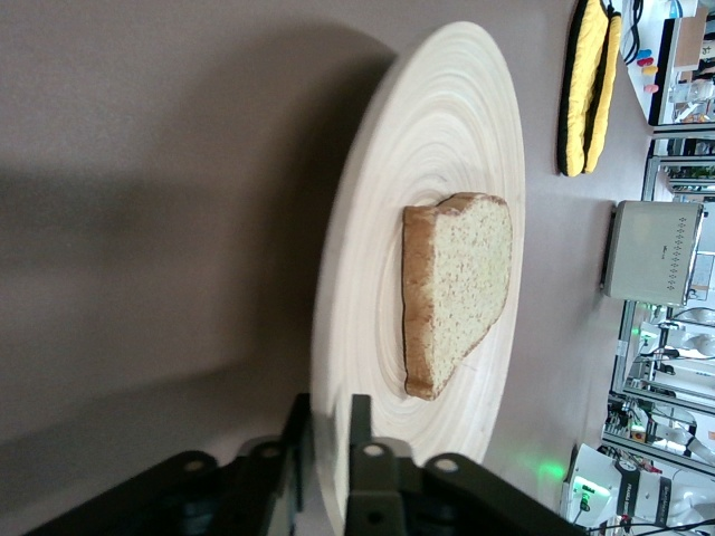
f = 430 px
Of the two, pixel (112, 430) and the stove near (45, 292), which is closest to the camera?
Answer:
not visible
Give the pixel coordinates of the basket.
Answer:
not visible
Find a plate. Give the pixel, then the depth in cm.
Answer:
(446, 123), 25.1 cm
camera to pixel (144, 36) distance pls
Answer:
14.6 cm
Find the distance between pixel (362, 144) and the camera.
Answer:
15.9 cm
